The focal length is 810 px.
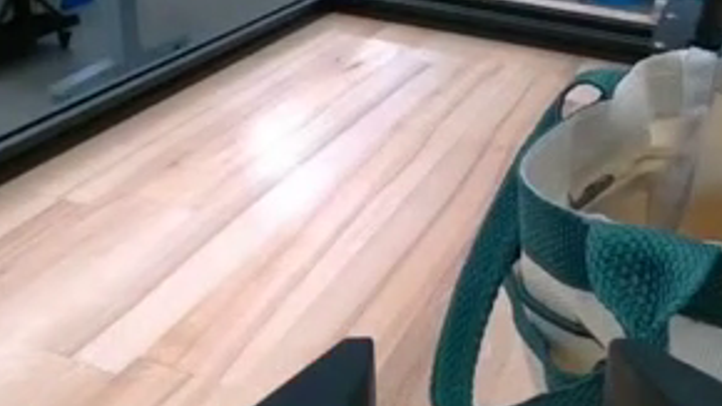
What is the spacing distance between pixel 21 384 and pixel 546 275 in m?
0.220

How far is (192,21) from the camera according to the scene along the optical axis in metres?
3.405

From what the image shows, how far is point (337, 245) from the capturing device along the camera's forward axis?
0.408 meters

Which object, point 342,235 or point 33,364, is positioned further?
point 342,235

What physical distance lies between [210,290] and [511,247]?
18.7 centimetres

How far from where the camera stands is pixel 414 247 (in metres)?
0.411

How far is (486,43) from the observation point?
0.726 m

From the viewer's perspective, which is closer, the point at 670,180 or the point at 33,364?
the point at 670,180

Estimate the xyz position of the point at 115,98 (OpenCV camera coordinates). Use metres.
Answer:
(-0.155, -0.066, 0.530)

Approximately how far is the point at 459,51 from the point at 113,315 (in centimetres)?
43.7

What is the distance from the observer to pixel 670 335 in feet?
0.472

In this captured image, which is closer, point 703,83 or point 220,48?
point 703,83

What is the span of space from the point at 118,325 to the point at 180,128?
0.209 metres

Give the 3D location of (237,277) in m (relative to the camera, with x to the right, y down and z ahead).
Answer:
(-0.056, 0.035, 0.379)

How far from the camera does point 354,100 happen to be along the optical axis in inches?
23.01

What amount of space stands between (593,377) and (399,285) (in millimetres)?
230

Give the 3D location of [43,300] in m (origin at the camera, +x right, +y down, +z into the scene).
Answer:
(-0.136, 0.042, 0.357)

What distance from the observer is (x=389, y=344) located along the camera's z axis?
0.338 m

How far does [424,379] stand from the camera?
1.047 ft

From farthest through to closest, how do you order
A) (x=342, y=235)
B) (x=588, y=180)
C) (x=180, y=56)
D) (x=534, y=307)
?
(x=180, y=56) > (x=342, y=235) > (x=588, y=180) > (x=534, y=307)

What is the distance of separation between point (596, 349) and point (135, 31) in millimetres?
3078

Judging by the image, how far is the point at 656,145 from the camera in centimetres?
23.7

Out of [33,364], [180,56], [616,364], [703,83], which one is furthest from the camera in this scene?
[180,56]
